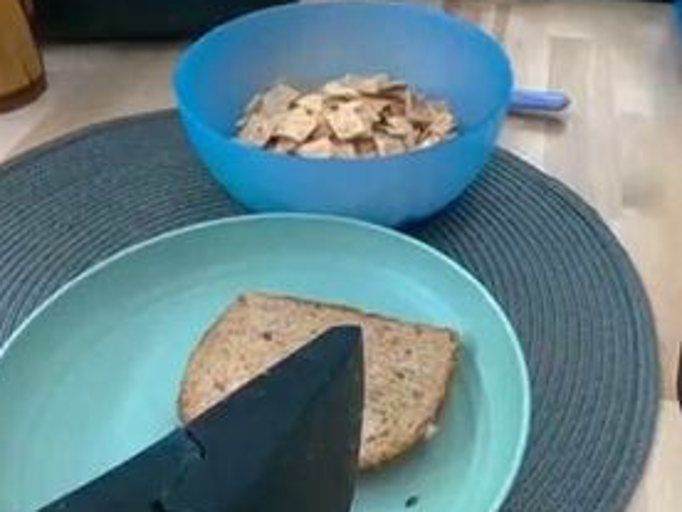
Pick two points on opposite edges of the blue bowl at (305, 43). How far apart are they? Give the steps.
Real size ≈ 16.4 cm
Edge pixels: (177, 89), (501, 127)
Size in the image = √((501 − 177)² + (127 − 89)²) = 326 px
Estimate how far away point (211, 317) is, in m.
0.347
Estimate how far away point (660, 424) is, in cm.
32.3
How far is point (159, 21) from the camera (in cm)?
56.1
